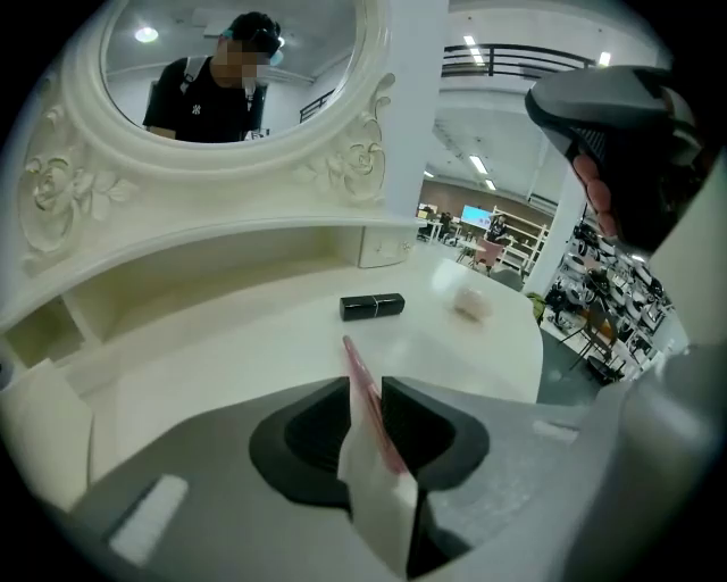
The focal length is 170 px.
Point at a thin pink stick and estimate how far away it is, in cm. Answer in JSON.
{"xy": [357, 362], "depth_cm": 13.4}
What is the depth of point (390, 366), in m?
0.139
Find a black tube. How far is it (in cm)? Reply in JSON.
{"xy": [370, 307], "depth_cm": 18.0}
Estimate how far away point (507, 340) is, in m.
0.187
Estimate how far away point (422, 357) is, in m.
0.151
